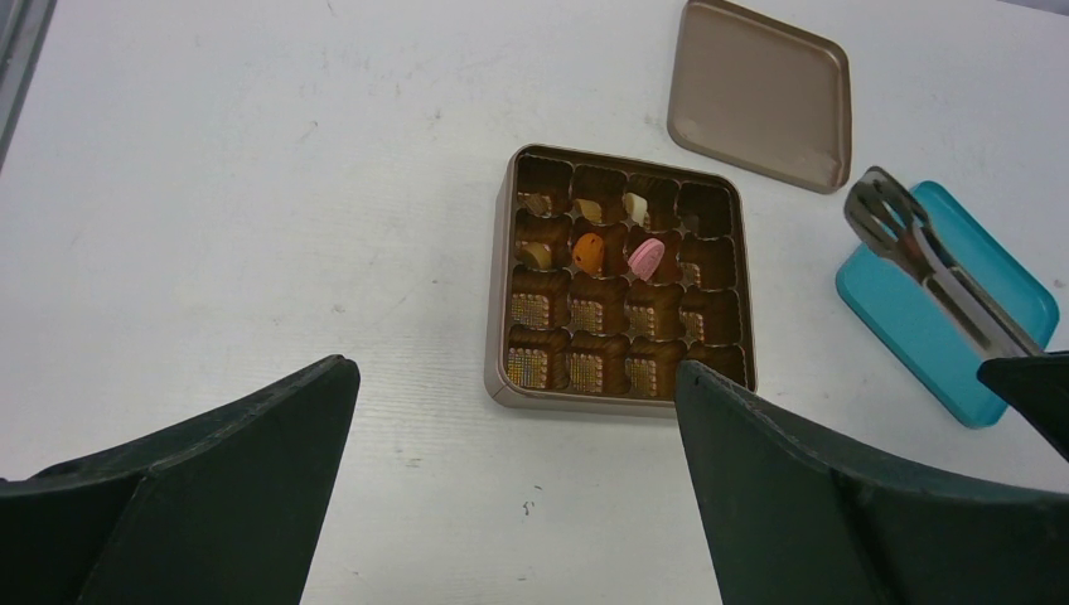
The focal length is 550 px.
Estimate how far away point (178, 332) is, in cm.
35.8
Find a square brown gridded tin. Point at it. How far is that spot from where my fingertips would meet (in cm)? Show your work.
Where the fingertips would meet: pixel (512, 371), depth: about 14.9 cm
Square brown gridded tin: pixel (591, 334), depth: about 39.4 cm
Forward = object depth - fingertip depth = 39.4 - 14.9 = 24.5 cm
Right of the fingertips: about 4.9 cm
Down from the fingertips: about 0.1 cm
Total distance = sqrt(forward^2 + right^2 + down^2) = sqrt(24.5^2 + 4.9^2 + 0.1^2) = 25.0 cm
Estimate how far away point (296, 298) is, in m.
0.382
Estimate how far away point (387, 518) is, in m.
0.353
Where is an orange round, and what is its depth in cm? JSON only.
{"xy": [588, 252], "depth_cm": 40.6}
